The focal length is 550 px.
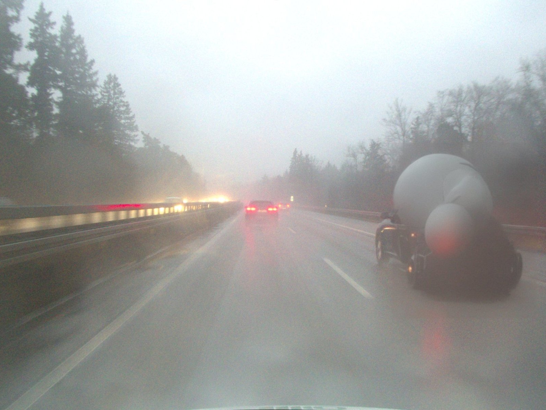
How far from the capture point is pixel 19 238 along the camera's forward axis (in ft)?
29.5

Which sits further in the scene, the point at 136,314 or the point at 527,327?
the point at 527,327

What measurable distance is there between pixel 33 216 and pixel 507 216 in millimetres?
7937

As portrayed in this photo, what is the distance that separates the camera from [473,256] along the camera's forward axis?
9242 millimetres

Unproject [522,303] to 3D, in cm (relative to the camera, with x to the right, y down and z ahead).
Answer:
(410, 155, 907)

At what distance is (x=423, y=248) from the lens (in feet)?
30.8

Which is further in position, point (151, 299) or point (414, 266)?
point (414, 266)

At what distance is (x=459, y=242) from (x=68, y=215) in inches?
307

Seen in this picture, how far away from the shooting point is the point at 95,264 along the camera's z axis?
34.6 feet

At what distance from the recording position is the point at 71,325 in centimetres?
683

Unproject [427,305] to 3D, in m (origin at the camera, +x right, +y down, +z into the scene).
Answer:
(2.56, 1.59, 9.15)

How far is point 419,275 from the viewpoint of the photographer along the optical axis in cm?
920

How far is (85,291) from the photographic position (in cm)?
861

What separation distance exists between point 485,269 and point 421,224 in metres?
1.24

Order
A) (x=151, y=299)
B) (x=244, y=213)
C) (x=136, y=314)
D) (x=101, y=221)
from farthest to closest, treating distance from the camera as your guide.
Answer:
(x=244, y=213), (x=101, y=221), (x=151, y=299), (x=136, y=314)

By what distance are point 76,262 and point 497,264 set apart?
7660mm

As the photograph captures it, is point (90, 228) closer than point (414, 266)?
No

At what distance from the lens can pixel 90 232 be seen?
13.1m

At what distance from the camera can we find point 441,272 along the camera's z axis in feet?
30.6

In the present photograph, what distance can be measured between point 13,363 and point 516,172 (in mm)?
7854

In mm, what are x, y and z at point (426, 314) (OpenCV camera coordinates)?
(2562, 1741, 9205)

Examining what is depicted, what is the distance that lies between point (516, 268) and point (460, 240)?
1018mm

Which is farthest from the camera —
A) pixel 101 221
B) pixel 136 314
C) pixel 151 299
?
pixel 101 221
